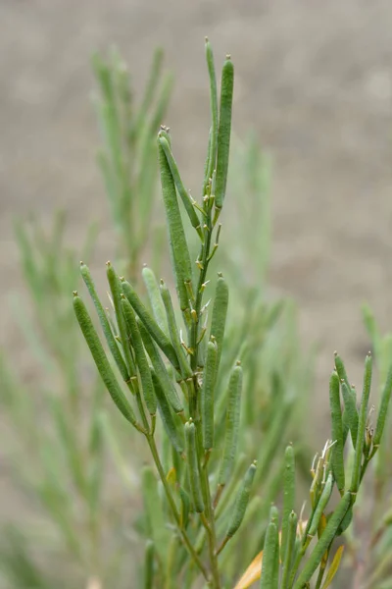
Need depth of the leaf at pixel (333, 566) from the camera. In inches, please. ~12.6 in
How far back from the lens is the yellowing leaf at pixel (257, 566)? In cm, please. ~34.4 cm
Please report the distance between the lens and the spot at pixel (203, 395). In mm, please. ~306 mm
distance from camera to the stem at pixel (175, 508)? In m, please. ~0.325 m
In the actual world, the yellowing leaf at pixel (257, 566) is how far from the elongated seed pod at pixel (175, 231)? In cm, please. ~10.5 cm
